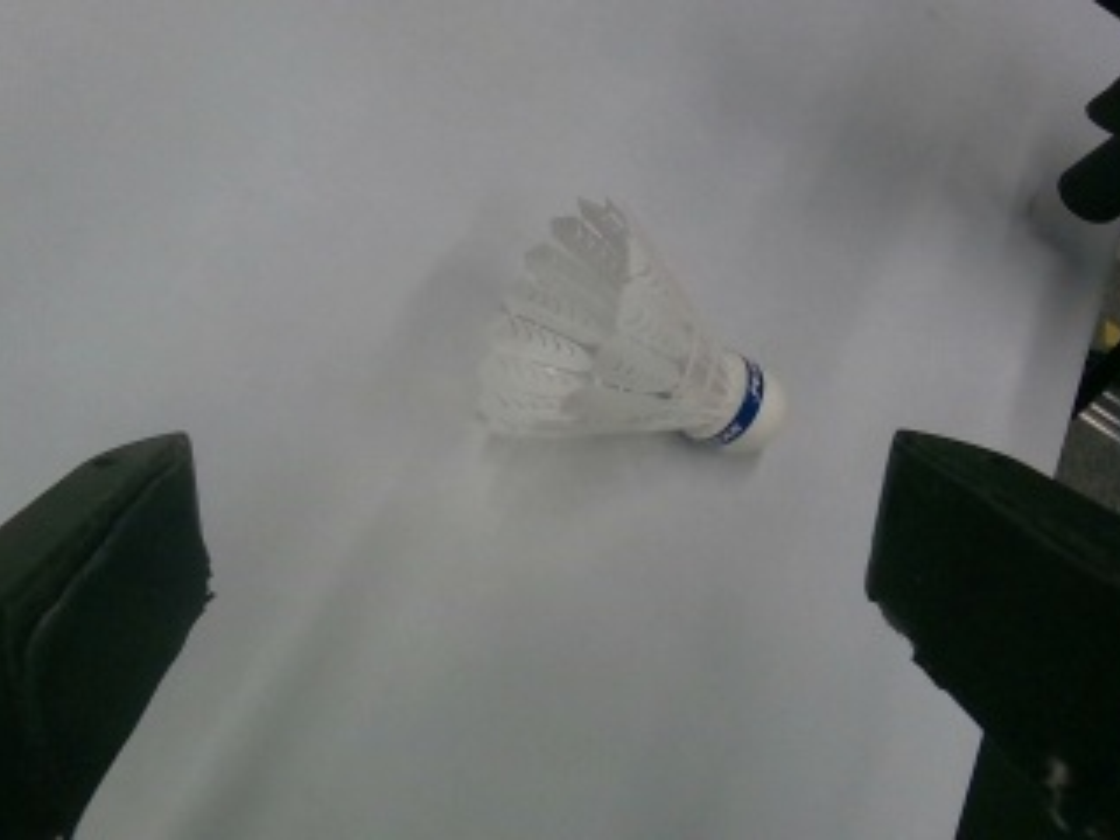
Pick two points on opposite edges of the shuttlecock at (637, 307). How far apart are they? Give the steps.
True size ≈ 4.9 cm
Endpoints: (628, 430), (643, 231)
Apparent size = √((643 - 628)² + (430 - 231)²) = 200 px
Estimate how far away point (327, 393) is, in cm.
20.1
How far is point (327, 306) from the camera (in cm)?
21.0
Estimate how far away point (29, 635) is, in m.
0.063
